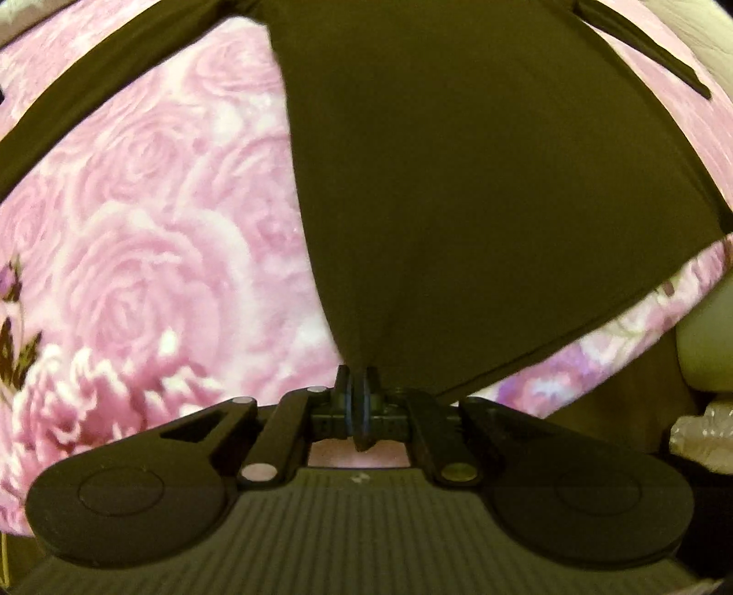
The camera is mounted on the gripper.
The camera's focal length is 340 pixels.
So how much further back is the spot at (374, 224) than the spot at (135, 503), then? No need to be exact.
5 in.
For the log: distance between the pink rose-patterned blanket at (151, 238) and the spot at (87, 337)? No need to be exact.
3 in.
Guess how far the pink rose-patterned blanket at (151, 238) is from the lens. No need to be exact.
7 in.
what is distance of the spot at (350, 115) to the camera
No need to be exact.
8 in.
